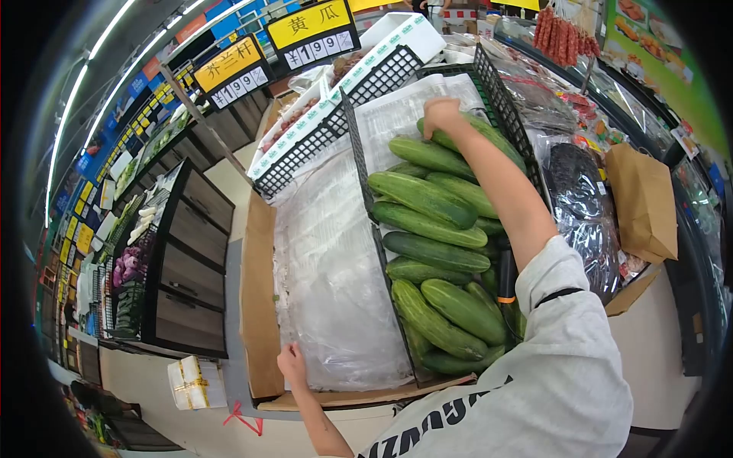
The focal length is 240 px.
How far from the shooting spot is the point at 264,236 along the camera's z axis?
0.755 meters

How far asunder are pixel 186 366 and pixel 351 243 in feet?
5.243

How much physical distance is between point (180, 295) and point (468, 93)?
1926 mm

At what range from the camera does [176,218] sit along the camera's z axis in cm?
130.4

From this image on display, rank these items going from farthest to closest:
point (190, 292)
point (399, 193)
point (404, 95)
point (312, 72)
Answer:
point (190, 292)
point (312, 72)
point (404, 95)
point (399, 193)

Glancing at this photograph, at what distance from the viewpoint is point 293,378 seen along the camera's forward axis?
40.1 cm

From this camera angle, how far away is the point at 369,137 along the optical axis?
0.583 meters

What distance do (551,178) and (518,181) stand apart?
289 mm

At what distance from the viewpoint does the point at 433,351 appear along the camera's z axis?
438 mm

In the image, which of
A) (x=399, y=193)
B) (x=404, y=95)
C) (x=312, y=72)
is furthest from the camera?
(x=312, y=72)

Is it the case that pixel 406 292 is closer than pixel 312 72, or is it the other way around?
pixel 406 292

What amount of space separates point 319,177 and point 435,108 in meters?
0.513

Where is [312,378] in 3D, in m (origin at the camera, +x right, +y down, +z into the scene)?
(-0.188, 0.394, 0.526)

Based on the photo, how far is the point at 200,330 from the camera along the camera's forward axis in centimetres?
109.5

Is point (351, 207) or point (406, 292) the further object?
point (351, 207)

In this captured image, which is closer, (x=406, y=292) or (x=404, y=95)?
(x=406, y=292)

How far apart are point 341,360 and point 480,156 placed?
455mm

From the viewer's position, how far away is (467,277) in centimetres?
48.0

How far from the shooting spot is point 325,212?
2.274ft

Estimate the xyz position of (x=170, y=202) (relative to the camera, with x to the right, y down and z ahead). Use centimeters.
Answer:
(-161.3, -22.4, 123.5)

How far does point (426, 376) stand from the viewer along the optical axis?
19.19 inches

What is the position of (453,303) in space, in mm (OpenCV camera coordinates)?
(133, 132, 412)

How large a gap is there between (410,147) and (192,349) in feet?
5.893
